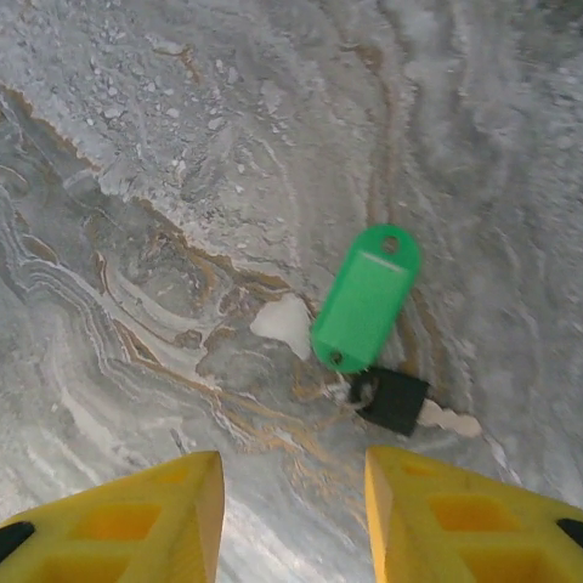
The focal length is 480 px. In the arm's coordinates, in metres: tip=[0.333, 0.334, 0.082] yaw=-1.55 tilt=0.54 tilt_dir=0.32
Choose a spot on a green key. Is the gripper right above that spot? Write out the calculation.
Green key: pixel (380, 267)
Going straight down, the gripper lands at: (326, 413)
Error right in the picture: about 0.019 m
Error up in the picture: about 0.047 m
Picture right, in the arm's axes = (cos(yaw), sin(yaw)) = (cos(-1.55), sin(-1.55)) = (0.021, -1.000)
Picture up, in the arm's axes = (-sin(yaw), cos(yaw)) = (1.000, 0.021)
Move = error right * picture right + error up * picture up = 0.019 * (0.021, -1.000) + 0.047 * (1.000, 0.021) = (0.047, -0.018) m
Goal = tip + move = (0.333, 0.334) + (0.047, -0.018) = (0.380, 0.316) m
Distance to move = sqrt(0.047^2 + (-0.018)^2) = 0.050 m
Lined up (within 0.02 m)? 0.050 >= 0.02, so no
